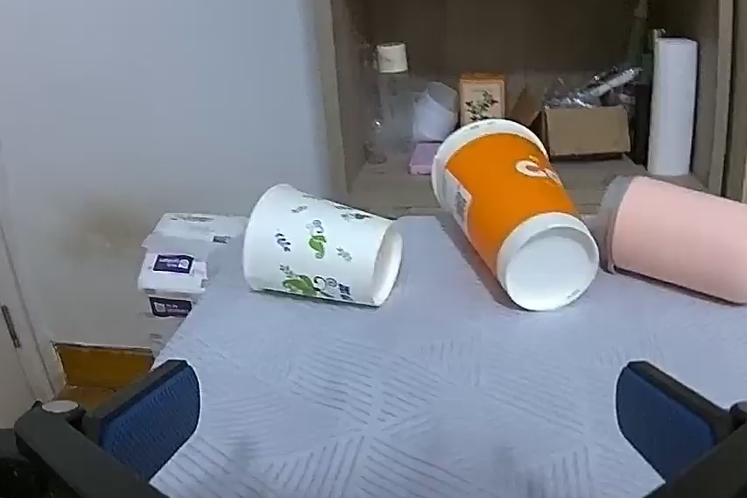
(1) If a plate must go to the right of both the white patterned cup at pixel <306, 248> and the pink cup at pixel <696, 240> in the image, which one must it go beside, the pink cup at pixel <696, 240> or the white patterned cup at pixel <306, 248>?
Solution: the pink cup
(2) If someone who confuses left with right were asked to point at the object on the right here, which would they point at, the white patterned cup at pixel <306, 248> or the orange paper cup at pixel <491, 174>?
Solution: the white patterned cup
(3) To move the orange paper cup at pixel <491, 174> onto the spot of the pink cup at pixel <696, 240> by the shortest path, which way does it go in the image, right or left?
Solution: right
